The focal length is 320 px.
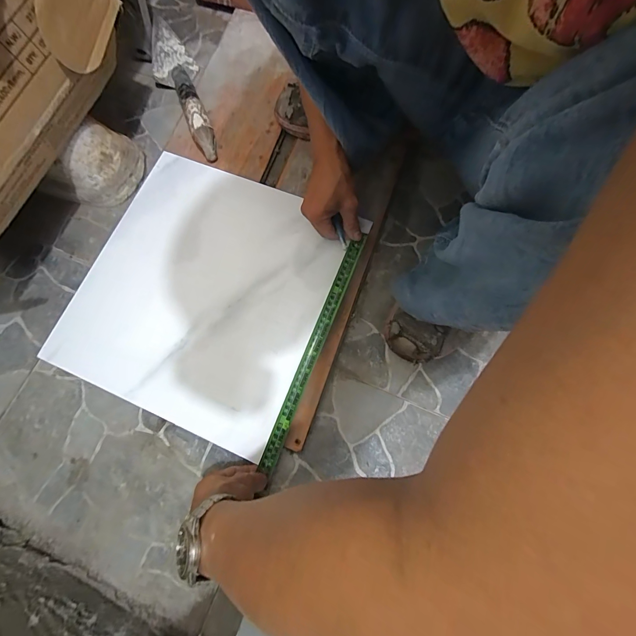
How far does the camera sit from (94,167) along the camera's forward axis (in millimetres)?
498

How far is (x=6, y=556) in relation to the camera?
1.329ft

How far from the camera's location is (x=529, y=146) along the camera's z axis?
126 mm

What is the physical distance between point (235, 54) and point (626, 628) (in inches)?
32.67

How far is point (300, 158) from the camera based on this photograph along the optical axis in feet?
1.814

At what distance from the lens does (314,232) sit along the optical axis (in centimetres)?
50.6

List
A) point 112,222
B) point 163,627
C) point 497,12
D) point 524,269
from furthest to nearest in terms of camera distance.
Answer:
point 112,222 > point 163,627 > point 497,12 > point 524,269

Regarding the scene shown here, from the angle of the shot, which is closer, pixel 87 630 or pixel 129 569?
pixel 87 630

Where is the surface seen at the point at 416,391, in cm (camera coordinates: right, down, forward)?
(14.4, 10.7, 48.0)

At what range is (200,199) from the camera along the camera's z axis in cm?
54.5

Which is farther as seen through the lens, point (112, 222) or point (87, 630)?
point (112, 222)

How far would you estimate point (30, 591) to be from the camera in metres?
0.384

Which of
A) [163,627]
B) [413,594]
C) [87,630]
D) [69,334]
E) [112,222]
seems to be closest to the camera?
[413,594]

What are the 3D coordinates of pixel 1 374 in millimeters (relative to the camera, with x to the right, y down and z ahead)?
(-503, 87, 493)

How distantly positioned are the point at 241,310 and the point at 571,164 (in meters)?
0.431

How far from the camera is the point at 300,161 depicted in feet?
1.810

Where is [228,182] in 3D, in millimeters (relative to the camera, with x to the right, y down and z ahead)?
(-160, -242, 544)

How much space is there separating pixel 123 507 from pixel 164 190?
0.503 metres

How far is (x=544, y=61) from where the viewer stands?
23.4 centimetres

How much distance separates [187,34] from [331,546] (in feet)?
2.925

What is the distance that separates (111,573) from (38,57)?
0.662 metres

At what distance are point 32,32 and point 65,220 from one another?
0.964ft

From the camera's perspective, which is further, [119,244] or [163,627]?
[119,244]
